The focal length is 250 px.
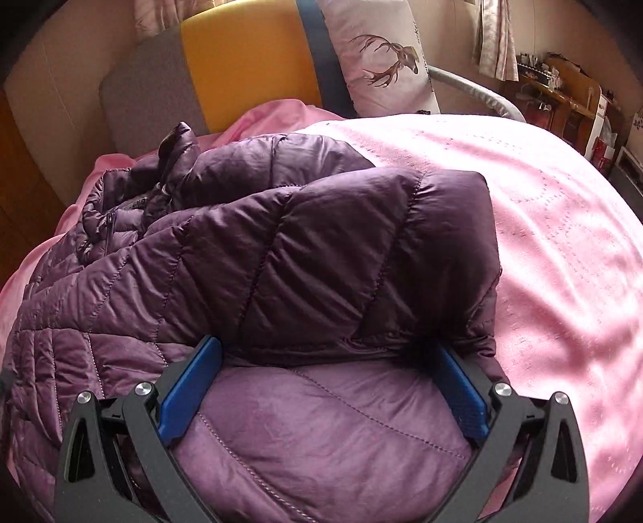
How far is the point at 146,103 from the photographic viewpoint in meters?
0.544

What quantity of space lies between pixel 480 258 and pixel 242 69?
84.8cm

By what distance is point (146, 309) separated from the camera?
4.19 inches

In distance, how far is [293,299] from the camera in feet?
0.313

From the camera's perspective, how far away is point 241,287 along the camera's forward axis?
0.103m

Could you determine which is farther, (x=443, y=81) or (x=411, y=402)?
(x=443, y=81)

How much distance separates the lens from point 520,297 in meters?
0.106

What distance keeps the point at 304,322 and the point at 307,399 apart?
0.100 ft

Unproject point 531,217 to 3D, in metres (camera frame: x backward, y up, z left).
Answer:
(-0.135, 0.039, -0.159)

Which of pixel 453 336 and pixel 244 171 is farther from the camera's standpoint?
pixel 244 171

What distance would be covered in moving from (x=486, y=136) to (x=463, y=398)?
27.2 cm

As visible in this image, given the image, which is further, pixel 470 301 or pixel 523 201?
pixel 523 201

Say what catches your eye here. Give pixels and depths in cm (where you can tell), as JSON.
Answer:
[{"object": "purple quilted jacket", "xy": [258, 260], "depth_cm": 10.2}, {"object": "pink bedspread", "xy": [562, 241]}]

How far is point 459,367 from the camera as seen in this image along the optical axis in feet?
0.256

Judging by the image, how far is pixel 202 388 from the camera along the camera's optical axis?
0.087 m

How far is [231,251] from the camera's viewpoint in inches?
4.11

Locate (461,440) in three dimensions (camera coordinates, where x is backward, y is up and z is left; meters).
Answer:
(-0.060, -0.059, -0.049)

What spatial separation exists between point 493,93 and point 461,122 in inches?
19.51
